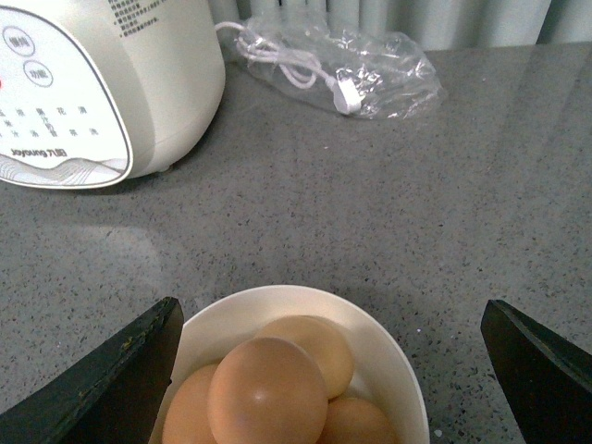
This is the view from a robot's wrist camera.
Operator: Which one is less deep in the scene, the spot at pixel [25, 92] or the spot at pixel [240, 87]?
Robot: spot at pixel [25, 92]
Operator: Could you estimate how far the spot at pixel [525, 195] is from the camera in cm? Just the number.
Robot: 28
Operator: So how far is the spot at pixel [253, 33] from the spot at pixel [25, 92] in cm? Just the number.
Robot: 27
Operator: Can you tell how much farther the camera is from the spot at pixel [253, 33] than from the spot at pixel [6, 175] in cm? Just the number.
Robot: 14
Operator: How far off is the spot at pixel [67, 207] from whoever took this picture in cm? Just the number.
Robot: 31
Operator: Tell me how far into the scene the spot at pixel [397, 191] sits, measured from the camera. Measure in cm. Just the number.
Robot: 29
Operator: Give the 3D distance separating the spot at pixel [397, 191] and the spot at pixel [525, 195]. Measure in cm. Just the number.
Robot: 10
